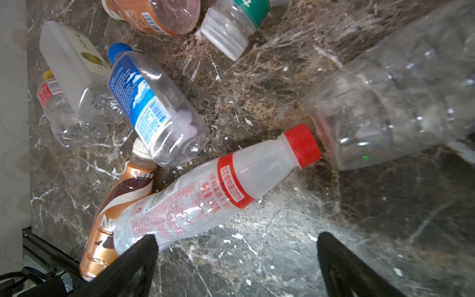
### From the camera's spot, on which side of the yellow cap at (x=47, y=76) should I tell someone to look for the red-capped white bottle at (x=210, y=194), left or right?
right

### Using top-left origin pixel coordinates, which of the yellow cap at (x=47, y=76) or the red-capped white bottle at (x=210, y=194) has the maximum vertical coordinate?
the red-capped white bottle

### Is it true that the red-capped white bottle at (x=210, y=194) is closer to the camera than the yellow cap at (x=47, y=76)?
yes

### Suppose a hand passes sideways just in front of the lens, blocking the yellow cap at (x=47, y=76) earlier than the red-capped white bottle at (x=210, y=194). From which side, right or left, did it enter?
left

### If you rotated this photo by 180 degrees, would the red-capped white bottle at (x=210, y=194) be the lower of the two, compared with the yellow cap at (x=47, y=76)?
no

### If the red-capped white bottle at (x=210, y=194) were perfectly sharp in this shot, would any blur on the yellow cap at (x=47, y=76) come from it being in front of the focus or behind the focus?
behind the focus

